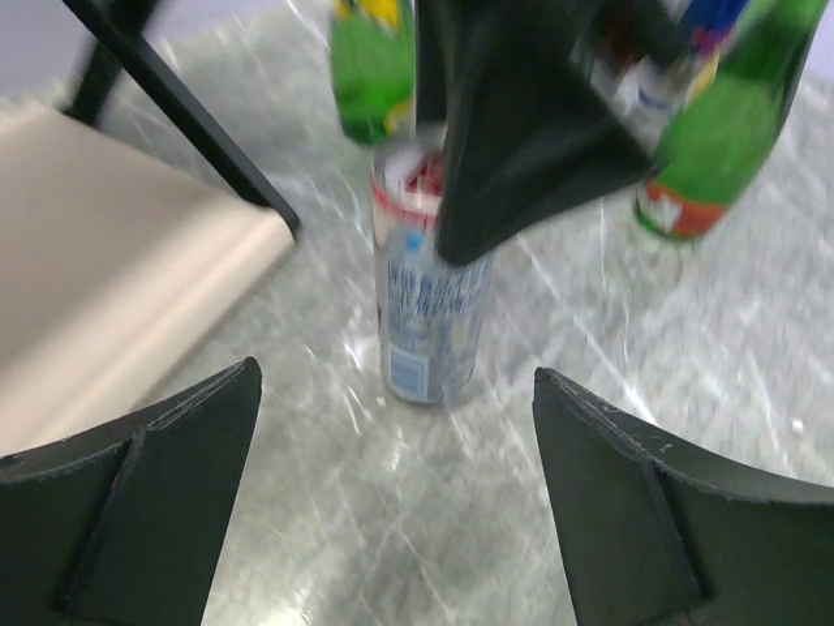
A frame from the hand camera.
**If an object sitting exactly at the photo's centre swapped places with the green bottle at (717, 144), which way would that object move, left or right?**
Right.

**Would the green bottle at (717, 144) be in the half of this photo touching the neighbouring image if the neighbour went on the right?**
Yes.

